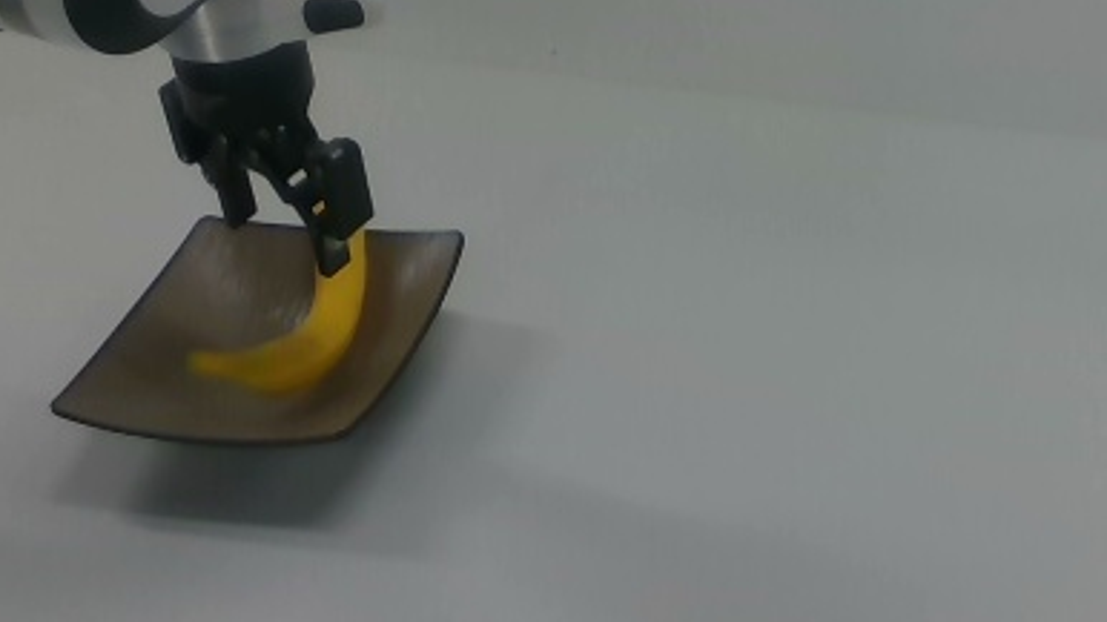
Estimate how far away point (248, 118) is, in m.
0.976
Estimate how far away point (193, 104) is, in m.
0.980
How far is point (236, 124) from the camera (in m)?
0.977
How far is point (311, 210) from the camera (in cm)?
102.4
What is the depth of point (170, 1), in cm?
83.7
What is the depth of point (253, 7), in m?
0.927
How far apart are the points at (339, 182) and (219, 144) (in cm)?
8.1
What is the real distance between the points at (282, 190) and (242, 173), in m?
0.081
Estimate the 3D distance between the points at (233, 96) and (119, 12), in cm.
15.3
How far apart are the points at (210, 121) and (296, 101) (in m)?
0.049
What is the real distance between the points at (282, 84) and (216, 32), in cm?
5.9
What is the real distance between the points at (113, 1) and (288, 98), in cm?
18.1
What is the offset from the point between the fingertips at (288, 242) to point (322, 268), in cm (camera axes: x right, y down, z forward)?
2.7, 1.4, -3.2
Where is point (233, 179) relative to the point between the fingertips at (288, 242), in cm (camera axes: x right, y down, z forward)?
-3.3, -3.9, -0.5
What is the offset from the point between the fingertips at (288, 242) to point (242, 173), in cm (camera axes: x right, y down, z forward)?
-2.9, -4.3, 0.0
